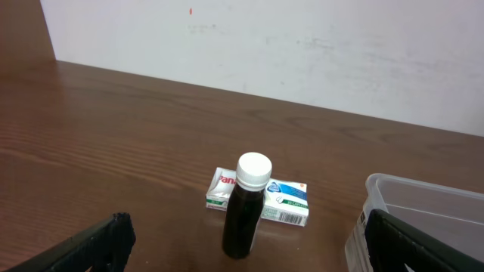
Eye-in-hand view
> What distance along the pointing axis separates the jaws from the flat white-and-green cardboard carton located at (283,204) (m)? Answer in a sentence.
Only counting the approach direction, the flat white-and-green cardboard carton located at (283,204) is forward of the fingertip plane by 0.149 m.
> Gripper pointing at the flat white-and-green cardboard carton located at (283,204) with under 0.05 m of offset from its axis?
no
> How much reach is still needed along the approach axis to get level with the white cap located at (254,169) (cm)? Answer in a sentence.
Projected onto the approach axis, the distance from the fingertips to the white cap located at (254,169) comes to 10.2 cm.
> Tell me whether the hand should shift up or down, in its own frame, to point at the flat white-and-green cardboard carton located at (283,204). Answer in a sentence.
For pointing at the flat white-and-green cardboard carton located at (283,204), the required vertical shift in the end effector's frame is down.
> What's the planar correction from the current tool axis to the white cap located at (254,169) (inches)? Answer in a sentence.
The in-plane displacement from the gripper axis to the white cap located at (254,169) amounts to 0.4 in to the right and 1.7 in down.
